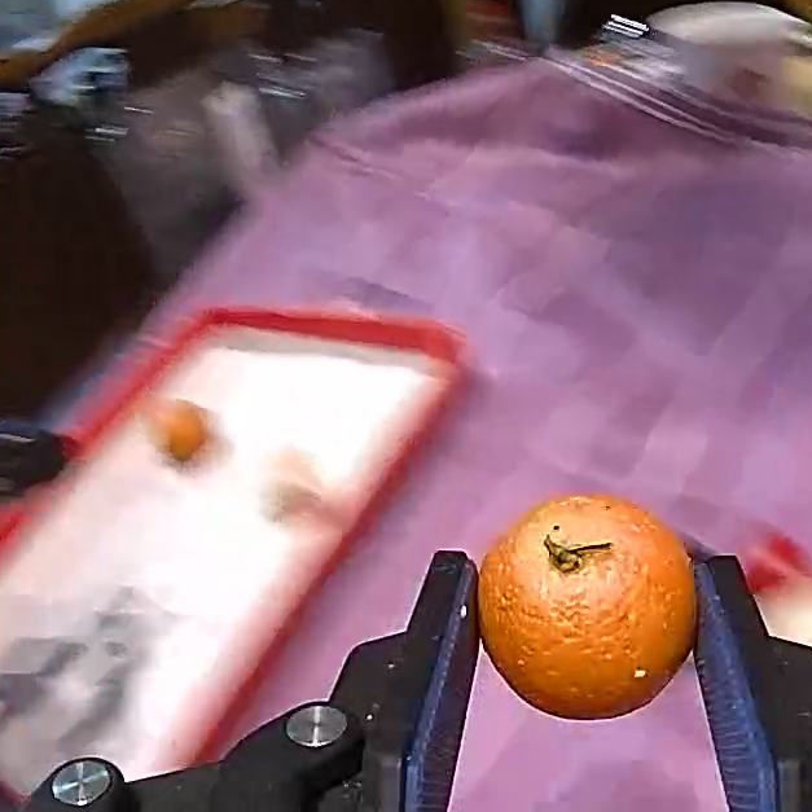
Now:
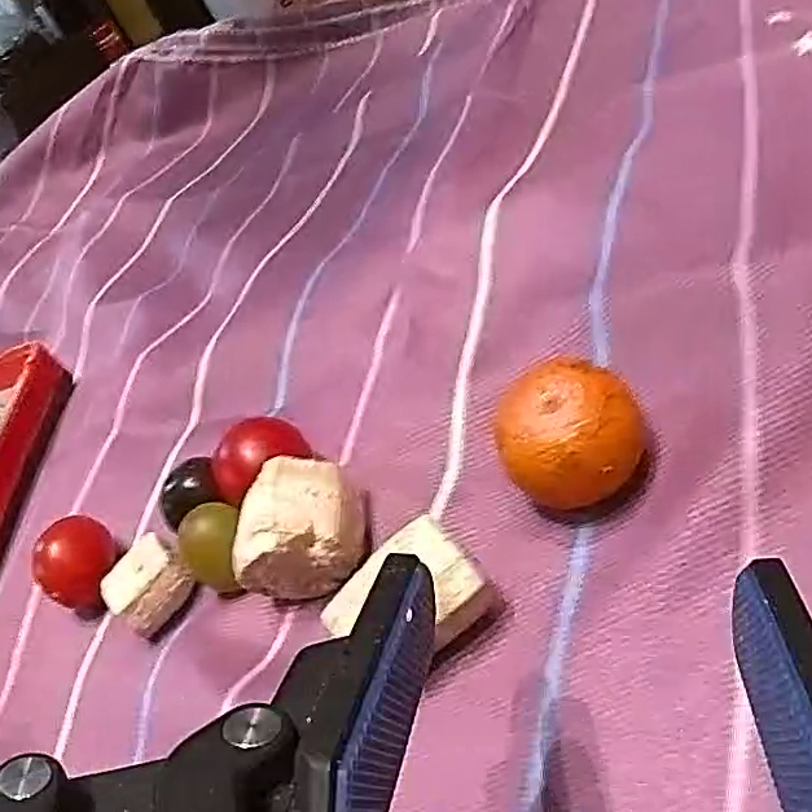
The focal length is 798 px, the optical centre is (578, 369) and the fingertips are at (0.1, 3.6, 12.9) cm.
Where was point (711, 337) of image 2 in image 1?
out of view
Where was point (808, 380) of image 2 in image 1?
out of view
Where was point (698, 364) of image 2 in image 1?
out of view
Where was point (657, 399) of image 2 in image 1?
out of view
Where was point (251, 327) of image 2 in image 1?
[708, 415]
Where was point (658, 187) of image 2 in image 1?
out of view
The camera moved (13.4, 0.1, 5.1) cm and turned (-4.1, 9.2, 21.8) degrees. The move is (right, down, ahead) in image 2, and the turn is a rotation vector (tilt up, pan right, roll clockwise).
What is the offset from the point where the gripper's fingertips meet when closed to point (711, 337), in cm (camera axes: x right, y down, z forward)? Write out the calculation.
In image 1: out of view, so can't triangulate
Estimated depth ≈ 20.6 cm
Right of the camera = (x − centre x) × depth ÷ focal length = (711 − 578) × 20.6 ÷ 798 = 3.4 cm
Down from the camera = (y − centre y) × depth ÷ focal length = (337 − 369) × 20.6 ÷ 798 = -0.8 cm
Offset = (right, down, depth) − fingertips = (3.4, -0.8, 20.6) − (0.1, 3.6, 12.9) = (3.3, -4.4, 7.7) cm
Between the fingers? no
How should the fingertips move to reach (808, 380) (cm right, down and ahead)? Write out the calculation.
In image 1: out of view, so can't triangulate
Estimated depth ≈ 18.9 cm
Right of the camera ≈ 5.6 cm
Down from the camera ≈ 0.3 cm
Offset = (right, down, depth) − fingertips = (5.6, 0.3, 18.9) − (0.1, 3.6, 12.9) = (5.5, -3.3, 6.0) cm
Between the fingers? no
